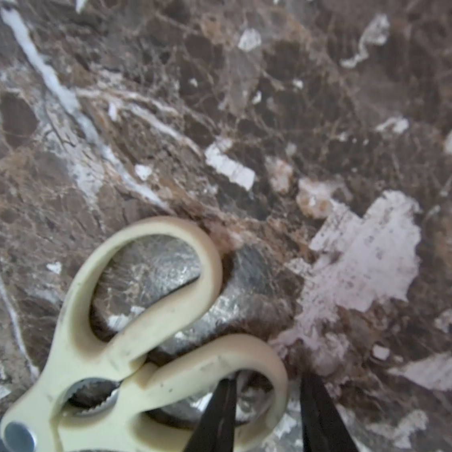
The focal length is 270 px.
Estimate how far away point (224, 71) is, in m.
0.084
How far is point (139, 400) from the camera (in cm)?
10.0
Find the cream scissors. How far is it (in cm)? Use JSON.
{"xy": [40, 429], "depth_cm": 10.9}
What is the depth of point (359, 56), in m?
0.077
